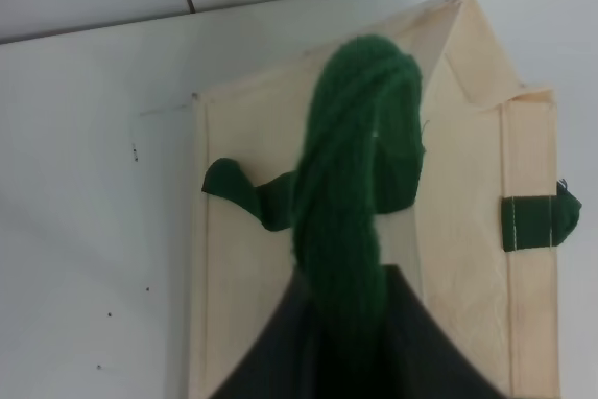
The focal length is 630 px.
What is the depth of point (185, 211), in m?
0.498
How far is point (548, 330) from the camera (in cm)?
45.5
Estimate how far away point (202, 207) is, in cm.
49.0
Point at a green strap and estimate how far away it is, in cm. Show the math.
Position in the image: (535, 221)
Endpoints: (538, 196), (544, 247)
Span in the image = √((544 - 538)² + (247 - 196)²) = 51 px
Physical span ≈ 3.7 cm
Depth = focal length · physical span / span in the image = 630 · 3.7 / 51 = 45.7 cm
